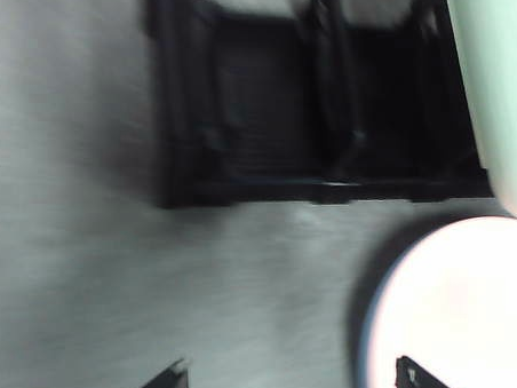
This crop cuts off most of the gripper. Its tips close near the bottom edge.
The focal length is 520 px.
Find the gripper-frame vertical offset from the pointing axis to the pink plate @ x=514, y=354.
down: 0.110 m
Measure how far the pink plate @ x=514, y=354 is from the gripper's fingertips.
approx. 0.259 m
